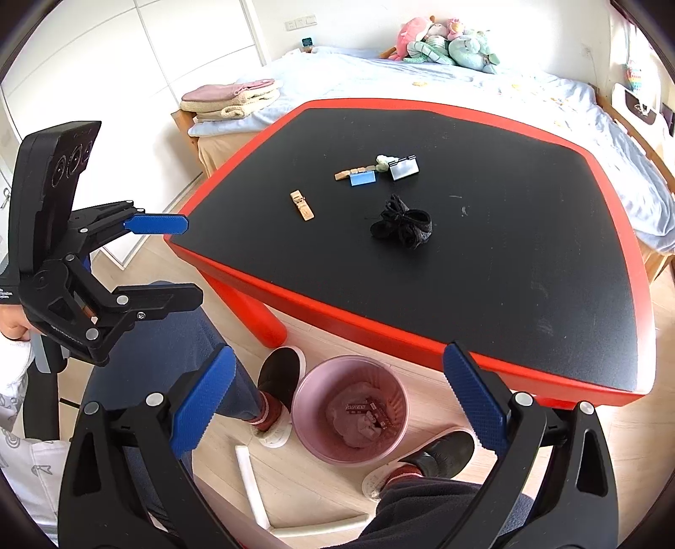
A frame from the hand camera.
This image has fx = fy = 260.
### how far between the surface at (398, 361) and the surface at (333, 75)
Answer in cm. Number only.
114.2

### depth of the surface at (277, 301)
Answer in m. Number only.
0.260

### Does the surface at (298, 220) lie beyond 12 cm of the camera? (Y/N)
Y

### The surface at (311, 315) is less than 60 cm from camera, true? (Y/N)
Y

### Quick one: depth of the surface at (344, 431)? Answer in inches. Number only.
20.7

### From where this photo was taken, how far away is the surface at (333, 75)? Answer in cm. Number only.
90.1

